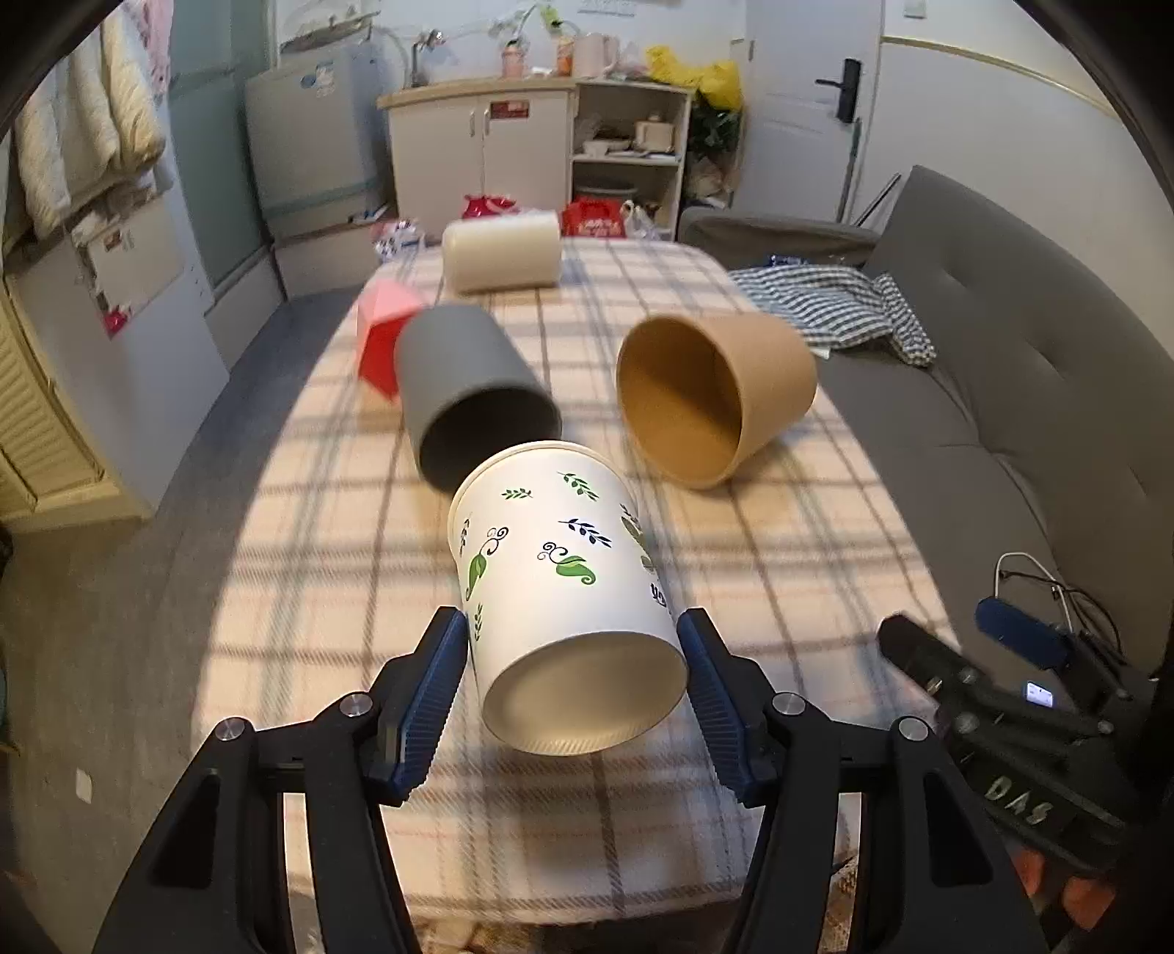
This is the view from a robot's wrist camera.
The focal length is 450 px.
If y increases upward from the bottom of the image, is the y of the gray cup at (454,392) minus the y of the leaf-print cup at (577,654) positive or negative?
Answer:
Positive
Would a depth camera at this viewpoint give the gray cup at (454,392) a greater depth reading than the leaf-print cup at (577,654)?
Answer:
Yes
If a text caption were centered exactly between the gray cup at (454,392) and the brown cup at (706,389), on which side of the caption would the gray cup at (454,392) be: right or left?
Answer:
Left
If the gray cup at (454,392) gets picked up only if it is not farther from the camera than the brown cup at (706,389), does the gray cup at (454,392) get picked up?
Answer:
Yes
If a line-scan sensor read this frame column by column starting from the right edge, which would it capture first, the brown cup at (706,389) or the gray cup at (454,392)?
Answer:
The brown cup
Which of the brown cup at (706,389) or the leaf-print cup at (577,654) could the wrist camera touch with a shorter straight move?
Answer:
The leaf-print cup
